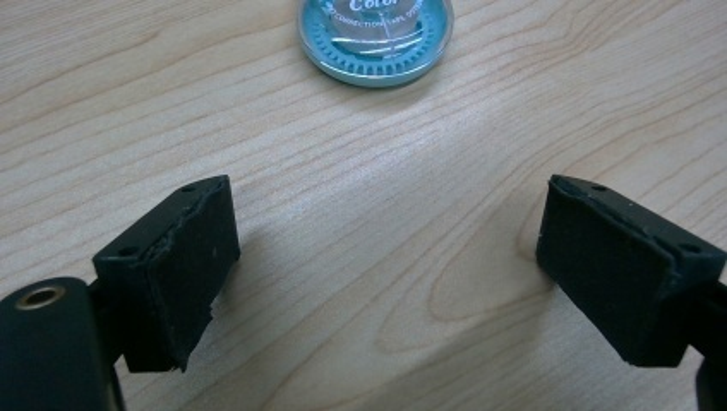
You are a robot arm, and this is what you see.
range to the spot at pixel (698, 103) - 0.126 m
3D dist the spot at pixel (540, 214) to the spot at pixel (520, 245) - 0.012 m
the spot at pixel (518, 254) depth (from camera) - 0.103 m
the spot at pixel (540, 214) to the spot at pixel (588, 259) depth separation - 0.032 m
